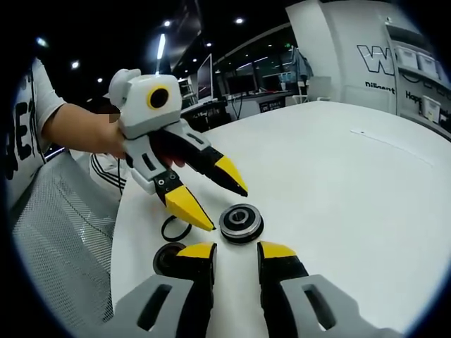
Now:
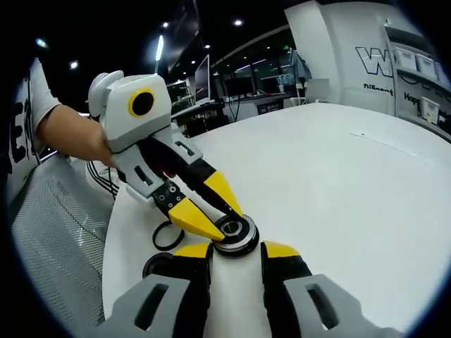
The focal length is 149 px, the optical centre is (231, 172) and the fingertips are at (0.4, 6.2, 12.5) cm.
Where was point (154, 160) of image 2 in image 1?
[164, 149]
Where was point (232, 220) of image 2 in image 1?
[240, 209]
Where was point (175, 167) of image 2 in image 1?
[185, 154]
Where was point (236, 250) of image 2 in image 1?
[241, 236]
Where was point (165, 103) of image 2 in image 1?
[178, 98]
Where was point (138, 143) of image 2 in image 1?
[149, 134]
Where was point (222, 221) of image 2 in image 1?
[230, 210]
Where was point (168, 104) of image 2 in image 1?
[179, 100]
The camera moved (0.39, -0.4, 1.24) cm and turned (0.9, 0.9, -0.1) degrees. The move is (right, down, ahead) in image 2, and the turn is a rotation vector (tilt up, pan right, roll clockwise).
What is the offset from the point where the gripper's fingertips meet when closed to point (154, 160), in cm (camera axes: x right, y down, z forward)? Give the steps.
Same point in image 1: (164, 149)
Lens distortion: small
Without the rotation = (164, 149) rotated by (-0.9, -0.9, 0.1) degrees = (161, 151)
Shift in y = 151 - 160 = -9 px, too small to triangulate
Estimated depth ≈ 16.3 cm
Right of the camera ≈ -9.3 cm
Down from the camera ≈ -1.5 cm
Offset = (right, down, depth) - fingertips = (-9.3, -1.5, 16.3) - (0.4, 6.2, 12.5) = (-9.7, -7.7, 3.8) cm
Is that point where the fingertips would close? no
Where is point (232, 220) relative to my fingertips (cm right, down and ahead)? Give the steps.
Same point in image 1: (240, 209)
Lens distortion: small
Without the rotation = (240, 209) rotated by (-0.9, -0.9, 0.1) degrees = (238, 211)
Shift in y = 211 - 220 = -9 px, too small to triangulate
Estimated depth ≈ 13.2 cm
Right of the camera = (x - centre x) * depth / focal length = (232 - 231) * 13.2 / 149 = 0.1 cm
Down from the camera = (y - centre y) * depth / focal length = (220 - 172) * 13.2 / 149 = 4.3 cm
Offset = (right, down, depth) - fingertips = (0.1, 4.3, 13.2) - (0.4, 6.2, 12.5) = (-0.3, -1.9, 0.7) cm
Is that point where the fingertips would close? maybe
